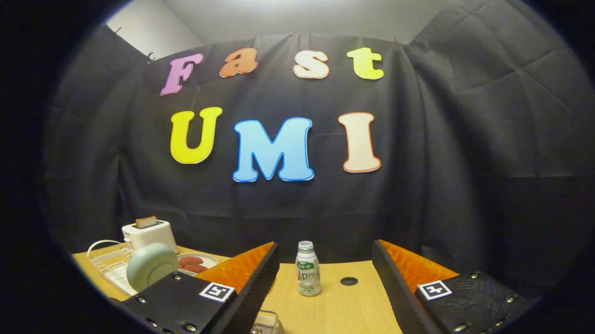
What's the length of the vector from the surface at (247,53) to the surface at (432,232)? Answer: Around 136.0 cm.
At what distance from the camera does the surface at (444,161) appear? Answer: 58.4 cm.
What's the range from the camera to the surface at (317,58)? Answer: 86.1 cm.
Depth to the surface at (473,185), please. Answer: It's roughly 45.4 cm from the lens.
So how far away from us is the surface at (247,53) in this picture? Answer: The depth is 89.0 cm.
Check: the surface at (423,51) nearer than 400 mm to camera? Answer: no
